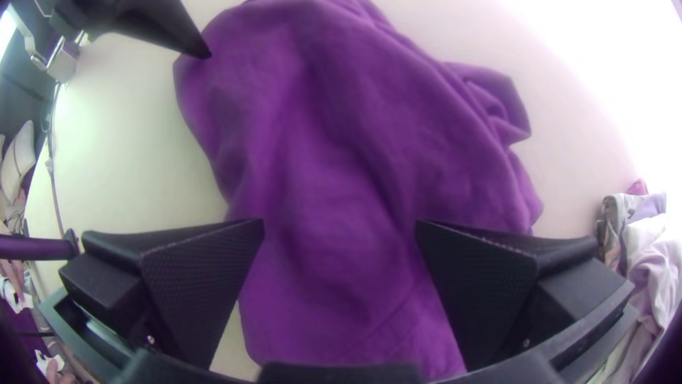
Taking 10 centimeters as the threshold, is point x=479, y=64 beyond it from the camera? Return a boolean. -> true
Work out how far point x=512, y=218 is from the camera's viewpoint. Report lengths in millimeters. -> about 91 millimeters
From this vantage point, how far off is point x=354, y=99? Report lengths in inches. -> about 4 inches
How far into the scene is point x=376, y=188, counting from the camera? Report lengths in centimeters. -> about 11 centimeters
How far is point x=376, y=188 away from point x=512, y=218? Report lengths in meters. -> about 0.07 meters
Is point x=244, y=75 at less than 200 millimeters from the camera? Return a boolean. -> true
